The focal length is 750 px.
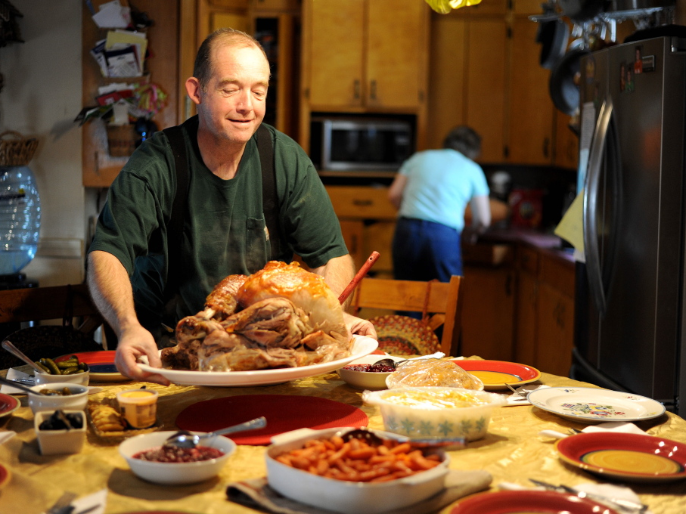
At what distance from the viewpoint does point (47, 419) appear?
50.1 inches

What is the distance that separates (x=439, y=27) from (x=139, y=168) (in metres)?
3.77

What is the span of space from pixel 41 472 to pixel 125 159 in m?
2.49

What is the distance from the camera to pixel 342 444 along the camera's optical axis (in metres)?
1.14

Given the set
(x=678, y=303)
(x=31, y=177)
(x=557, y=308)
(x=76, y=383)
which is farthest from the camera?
(x=557, y=308)

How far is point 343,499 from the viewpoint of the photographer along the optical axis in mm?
997

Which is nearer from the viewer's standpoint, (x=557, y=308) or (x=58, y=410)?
(x=58, y=410)

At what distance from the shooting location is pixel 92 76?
11.4ft

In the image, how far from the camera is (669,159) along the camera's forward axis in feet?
8.10

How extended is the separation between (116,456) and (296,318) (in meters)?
0.41

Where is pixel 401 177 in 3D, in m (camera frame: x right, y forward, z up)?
(0.34, 4.42, 0.47)

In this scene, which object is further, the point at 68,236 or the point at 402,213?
the point at 402,213

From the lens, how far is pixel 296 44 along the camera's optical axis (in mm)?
5163

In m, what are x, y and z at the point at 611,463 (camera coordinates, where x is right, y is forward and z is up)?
(0.43, 1.22, -0.33)

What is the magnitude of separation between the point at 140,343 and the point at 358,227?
11.9 ft

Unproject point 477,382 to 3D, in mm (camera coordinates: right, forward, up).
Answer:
(275, 1547, -256)

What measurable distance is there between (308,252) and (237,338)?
82 centimetres

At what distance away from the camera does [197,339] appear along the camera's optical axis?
1417mm

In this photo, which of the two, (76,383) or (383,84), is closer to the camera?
(76,383)

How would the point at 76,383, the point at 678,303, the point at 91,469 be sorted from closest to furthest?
1. the point at 91,469
2. the point at 76,383
3. the point at 678,303

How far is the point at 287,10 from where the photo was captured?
4991 millimetres

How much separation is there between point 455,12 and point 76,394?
4.52 metres

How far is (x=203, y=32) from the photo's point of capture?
15.4ft
